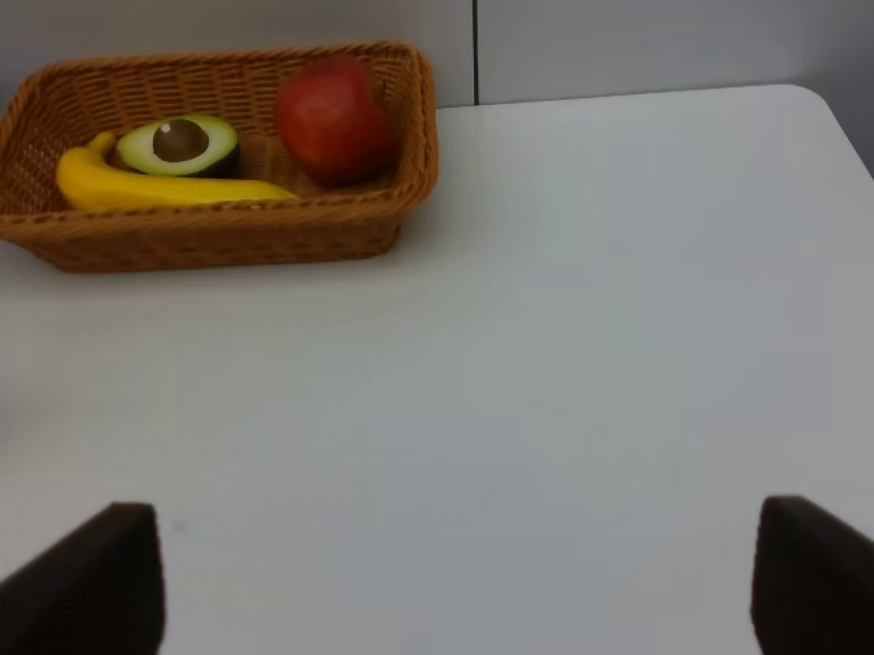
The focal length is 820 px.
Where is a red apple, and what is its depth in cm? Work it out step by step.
Position in the image: (332, 123)
Endpoints: (307, 66), (359, 177)
Span in the image = sqrt((359 - 307)^2 + (177 - 66)^2) = 123 px
True span ≈ 7.9 cm
Distance from the camera = focal length * true span / span in the image = 820 * 7.9 / 123 = 52.7 cm
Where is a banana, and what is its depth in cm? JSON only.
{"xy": [92, 184], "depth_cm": 54.0}
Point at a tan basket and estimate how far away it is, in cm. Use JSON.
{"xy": [74, 101], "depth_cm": 61.6}
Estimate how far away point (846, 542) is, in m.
0.101
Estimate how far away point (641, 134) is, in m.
0.628
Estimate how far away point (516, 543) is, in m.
0.398
